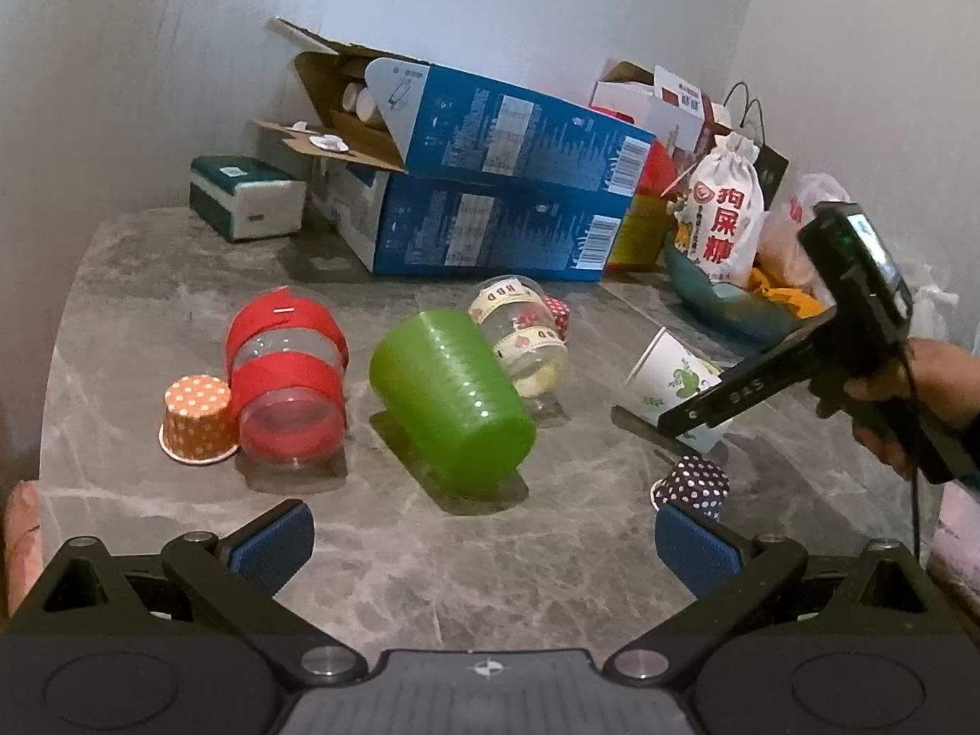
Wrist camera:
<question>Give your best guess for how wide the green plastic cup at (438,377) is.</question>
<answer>5.8 centimeters.</answer>
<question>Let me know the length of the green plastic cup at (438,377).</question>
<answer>9.7 centimeters.</answer>
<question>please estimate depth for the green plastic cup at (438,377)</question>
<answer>25.8 centimeters.</answer>
